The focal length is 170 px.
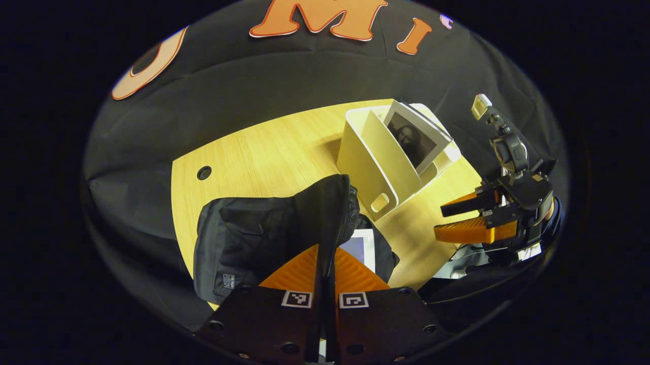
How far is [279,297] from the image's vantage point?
0.198 feet

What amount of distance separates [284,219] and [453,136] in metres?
1.143

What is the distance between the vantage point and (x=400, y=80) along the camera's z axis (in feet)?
1.697

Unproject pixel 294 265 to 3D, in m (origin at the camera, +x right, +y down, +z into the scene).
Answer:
(-0.021, 0.063, 0.099)

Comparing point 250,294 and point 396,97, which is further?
point 396,97

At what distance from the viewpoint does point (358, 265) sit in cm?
9.9

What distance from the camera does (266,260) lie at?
27.5 cm

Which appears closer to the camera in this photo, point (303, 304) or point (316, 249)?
point (303, 304)

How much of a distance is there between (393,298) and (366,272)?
1.35 inches

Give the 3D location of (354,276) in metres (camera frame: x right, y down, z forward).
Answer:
(0.019, 0.065, 0.087)

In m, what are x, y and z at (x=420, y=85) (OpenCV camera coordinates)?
(0.443, -0.525, 0.512)

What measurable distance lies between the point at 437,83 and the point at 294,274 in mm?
887

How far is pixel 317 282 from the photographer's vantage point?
8.2 cm

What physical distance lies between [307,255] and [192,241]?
416mm

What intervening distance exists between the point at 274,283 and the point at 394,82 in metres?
0.824

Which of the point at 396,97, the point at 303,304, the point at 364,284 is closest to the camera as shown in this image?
the point at 303,304

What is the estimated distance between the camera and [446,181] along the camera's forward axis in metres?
0.491

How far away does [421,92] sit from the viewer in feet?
1.809

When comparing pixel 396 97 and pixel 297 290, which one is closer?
pixel 297 290

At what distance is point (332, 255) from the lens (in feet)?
0.358

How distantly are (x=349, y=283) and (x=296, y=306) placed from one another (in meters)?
0.038

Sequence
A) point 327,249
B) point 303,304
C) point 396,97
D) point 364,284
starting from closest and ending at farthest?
point 303,304, point 364,284, point 327,249, point 396,97

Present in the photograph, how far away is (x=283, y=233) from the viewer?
302 mm
